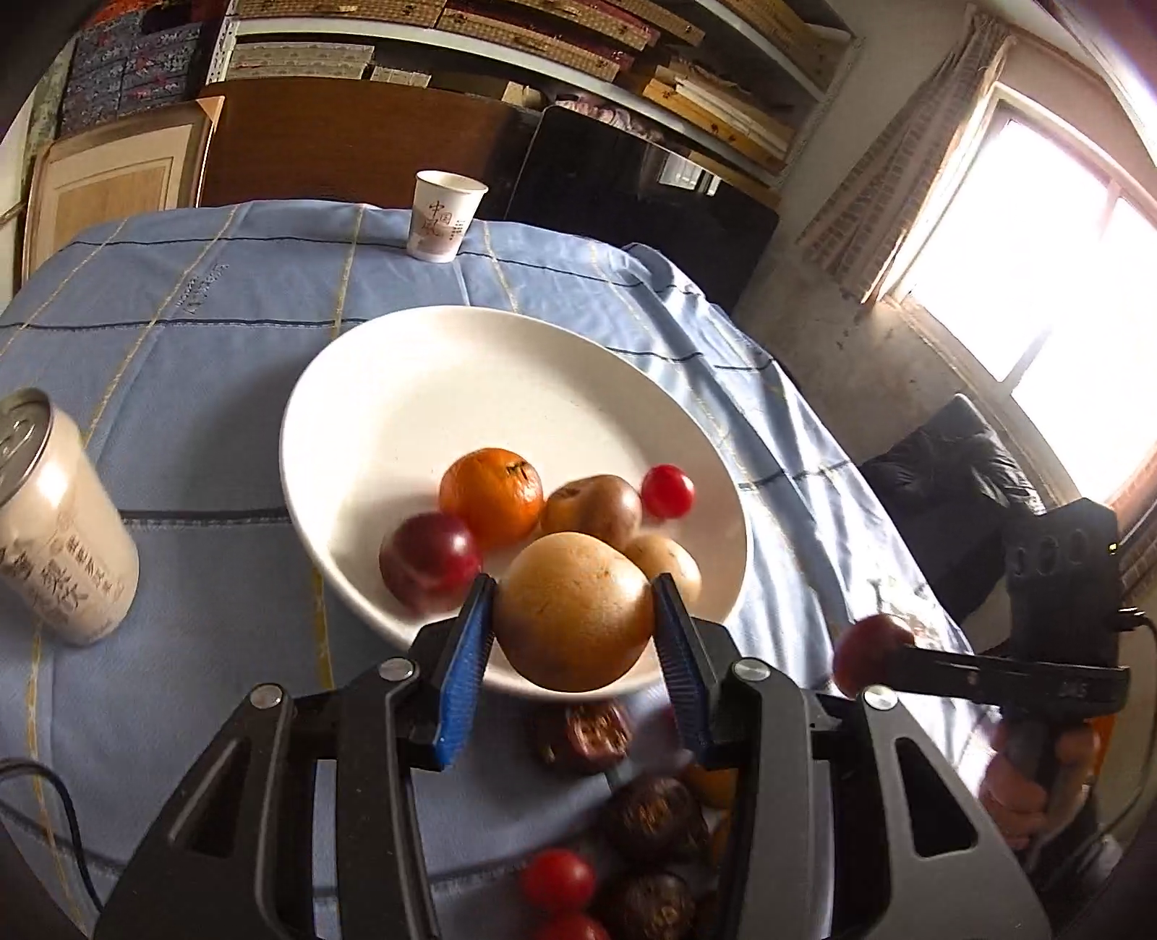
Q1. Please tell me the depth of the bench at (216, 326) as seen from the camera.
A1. About 0.226 m.

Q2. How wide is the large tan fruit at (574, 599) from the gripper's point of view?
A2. About 0.041 m.

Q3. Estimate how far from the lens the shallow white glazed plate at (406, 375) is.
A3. About 0.250 m.

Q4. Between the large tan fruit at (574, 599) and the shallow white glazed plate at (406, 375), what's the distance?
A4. About 0.199 m.

